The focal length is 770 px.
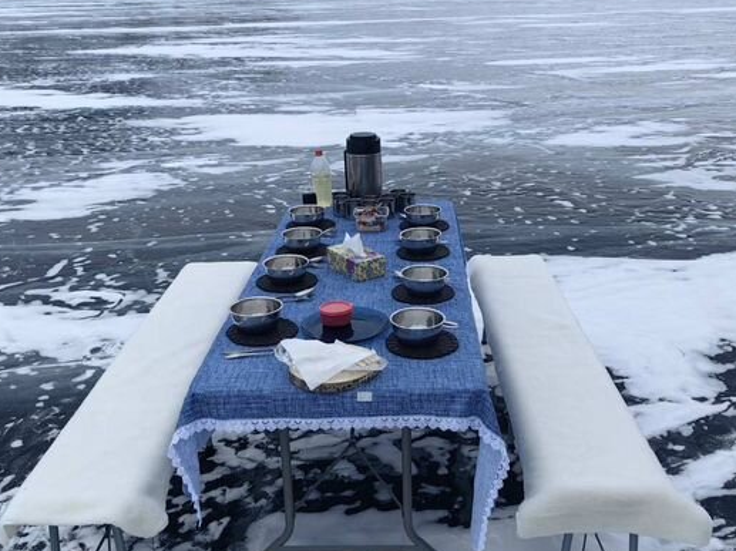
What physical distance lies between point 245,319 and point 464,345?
104 centimetres

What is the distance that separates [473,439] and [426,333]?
1960 mm

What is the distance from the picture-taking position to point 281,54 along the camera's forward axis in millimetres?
29141

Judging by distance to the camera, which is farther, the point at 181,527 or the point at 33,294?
the point at 33,294

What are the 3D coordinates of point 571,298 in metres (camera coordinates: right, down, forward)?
(1.96, 0.22, 7.33)

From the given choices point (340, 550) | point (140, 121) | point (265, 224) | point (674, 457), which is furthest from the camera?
point (140, 121)

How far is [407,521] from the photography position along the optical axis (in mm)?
3807

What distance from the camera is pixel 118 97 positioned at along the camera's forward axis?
1967 cm

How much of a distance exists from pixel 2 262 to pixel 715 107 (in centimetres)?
1463

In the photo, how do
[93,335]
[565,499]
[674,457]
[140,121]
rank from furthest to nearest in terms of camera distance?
[140,121]
[93,335]
[674,457]
[565,499]

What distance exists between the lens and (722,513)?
4.42m

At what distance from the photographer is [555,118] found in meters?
15.9

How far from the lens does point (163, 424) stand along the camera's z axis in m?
3.89

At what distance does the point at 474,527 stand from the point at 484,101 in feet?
50.9

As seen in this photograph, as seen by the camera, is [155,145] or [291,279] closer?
[291,279]

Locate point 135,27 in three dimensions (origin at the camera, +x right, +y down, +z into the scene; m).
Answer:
(-14.09, -15.07, 46.80)

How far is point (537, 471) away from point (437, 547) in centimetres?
103

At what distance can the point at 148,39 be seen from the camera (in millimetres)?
37856

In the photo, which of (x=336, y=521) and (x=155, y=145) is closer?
(x=336, y=521)

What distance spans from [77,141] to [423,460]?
11820 millimetres

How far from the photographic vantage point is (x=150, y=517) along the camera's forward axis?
11.4 feet

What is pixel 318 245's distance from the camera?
4807 millimetres

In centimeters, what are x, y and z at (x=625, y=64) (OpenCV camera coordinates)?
(837, -684, 2439)
